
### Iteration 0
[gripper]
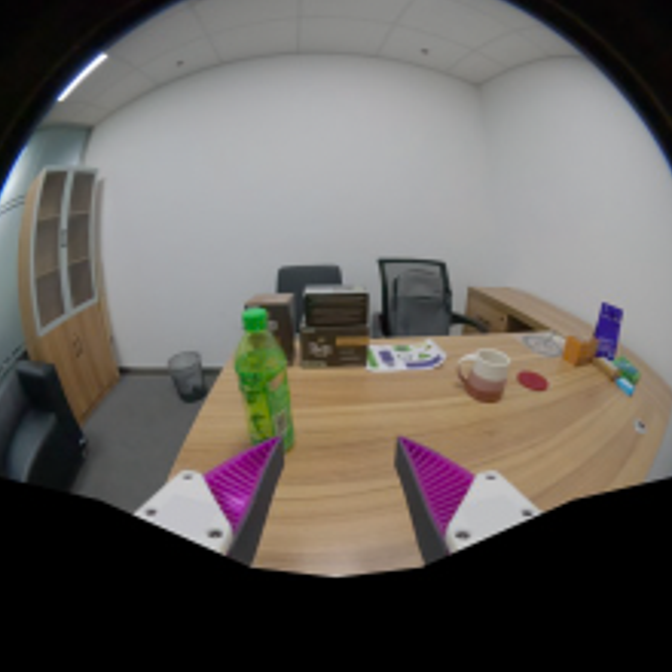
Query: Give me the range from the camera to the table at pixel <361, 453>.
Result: ~0.350m.

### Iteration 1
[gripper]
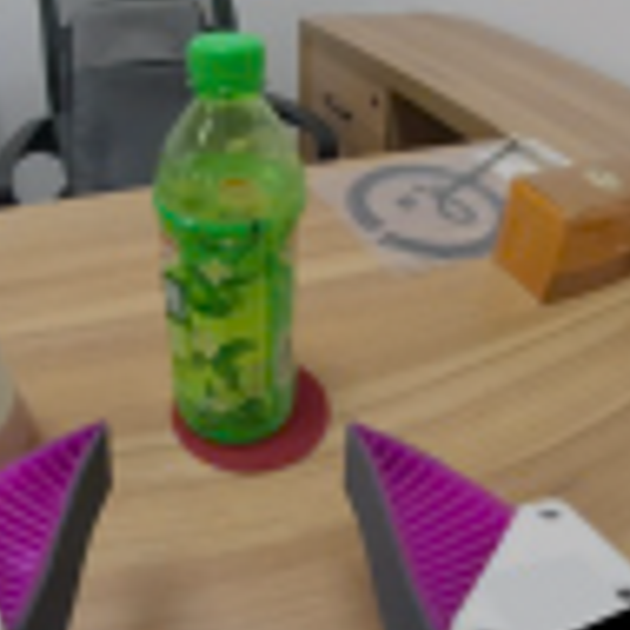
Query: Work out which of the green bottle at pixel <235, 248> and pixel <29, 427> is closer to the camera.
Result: The green bottle at pixel <235, 248>.
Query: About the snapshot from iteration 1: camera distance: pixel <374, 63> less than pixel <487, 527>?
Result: No.
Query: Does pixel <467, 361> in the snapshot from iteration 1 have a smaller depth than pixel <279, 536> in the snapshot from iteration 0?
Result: No.
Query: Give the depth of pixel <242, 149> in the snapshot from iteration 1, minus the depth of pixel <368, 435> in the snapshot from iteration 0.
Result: -0.185m.
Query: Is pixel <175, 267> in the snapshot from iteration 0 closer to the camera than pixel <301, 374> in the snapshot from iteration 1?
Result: No.
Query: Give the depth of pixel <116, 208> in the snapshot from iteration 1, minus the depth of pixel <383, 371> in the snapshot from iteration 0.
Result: -0.075m.
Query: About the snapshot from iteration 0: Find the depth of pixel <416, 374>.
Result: ~0.550m.
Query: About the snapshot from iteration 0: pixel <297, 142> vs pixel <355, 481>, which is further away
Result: Pixel <297, 142>.
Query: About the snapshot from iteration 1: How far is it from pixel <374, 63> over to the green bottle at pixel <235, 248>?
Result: ~0.832m.
